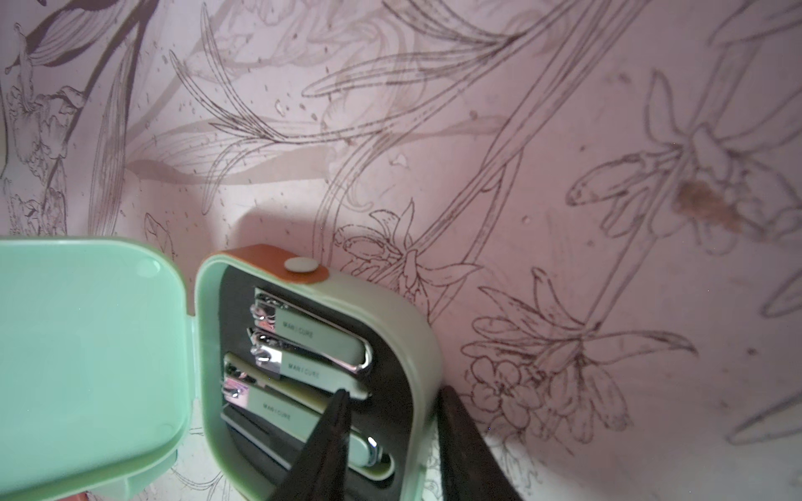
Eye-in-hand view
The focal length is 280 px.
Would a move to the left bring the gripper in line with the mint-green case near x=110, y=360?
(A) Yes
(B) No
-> A
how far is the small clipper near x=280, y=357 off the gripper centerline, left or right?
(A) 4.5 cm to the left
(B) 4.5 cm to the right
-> A
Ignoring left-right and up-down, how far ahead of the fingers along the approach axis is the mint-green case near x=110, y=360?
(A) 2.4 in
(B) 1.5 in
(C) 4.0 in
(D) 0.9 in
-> D
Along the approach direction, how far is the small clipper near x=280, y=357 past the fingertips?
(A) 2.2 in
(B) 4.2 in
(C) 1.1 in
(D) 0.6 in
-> D
